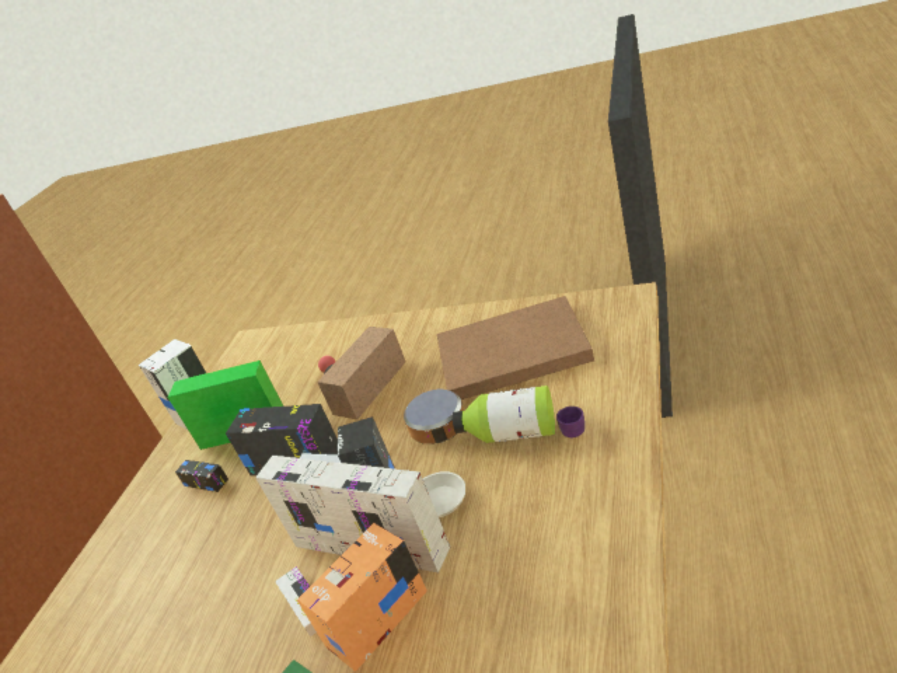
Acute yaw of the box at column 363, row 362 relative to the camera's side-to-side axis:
60 deg
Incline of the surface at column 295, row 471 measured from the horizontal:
0 deg
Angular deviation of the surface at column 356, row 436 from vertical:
90 deg
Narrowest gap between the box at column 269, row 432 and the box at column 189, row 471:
35 millimetres
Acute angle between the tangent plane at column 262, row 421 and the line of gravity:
90 deg
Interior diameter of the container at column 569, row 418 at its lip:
31 millimetres
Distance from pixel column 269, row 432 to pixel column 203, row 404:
165 millimetres
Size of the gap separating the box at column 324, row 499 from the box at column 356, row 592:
9 millimetres
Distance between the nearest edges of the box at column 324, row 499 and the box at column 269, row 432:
91 millimetres
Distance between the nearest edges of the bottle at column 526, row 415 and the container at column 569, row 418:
6 millimetres
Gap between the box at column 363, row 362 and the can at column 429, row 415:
94 millimetres
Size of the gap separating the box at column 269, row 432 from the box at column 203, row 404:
40 millimetres
